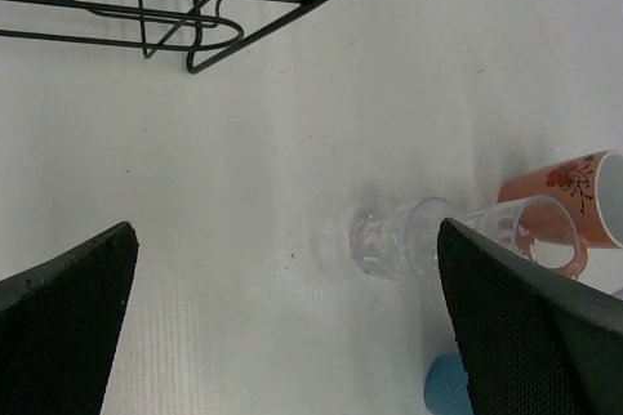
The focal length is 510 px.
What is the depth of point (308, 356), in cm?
35.8
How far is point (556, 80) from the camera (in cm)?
56.7
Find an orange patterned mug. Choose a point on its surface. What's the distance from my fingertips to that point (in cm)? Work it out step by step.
Where the fingertips would meet: pixel (283, 232), depth: about 14.9 cm
Orange patterned mug: pixel (618, 218), depth: about 43.6 cm
Ahead = object depth - fingertip depth = 43.6 - 14.9 = 28.7 cm
Right of the fingertips: about 29.0 cm
Down from the fingertips: about 2.4 cm
Distance = sqrt(ahead^2 + right^2 + down^2) = sqrt(28.7^2 + 29.0^2 + 2.4^2) = 40.9 cm
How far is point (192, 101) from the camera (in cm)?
34.2
